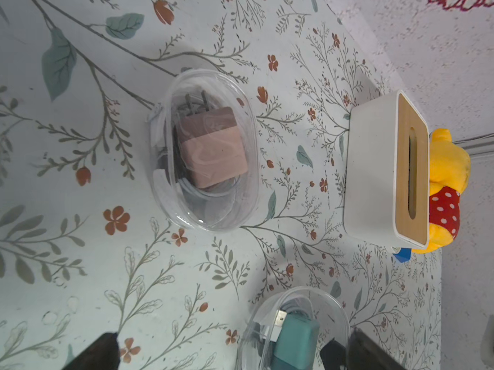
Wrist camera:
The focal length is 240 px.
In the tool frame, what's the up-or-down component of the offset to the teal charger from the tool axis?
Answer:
0.101m down.
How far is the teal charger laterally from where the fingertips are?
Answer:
0.047m right.
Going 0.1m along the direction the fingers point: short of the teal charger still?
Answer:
No.
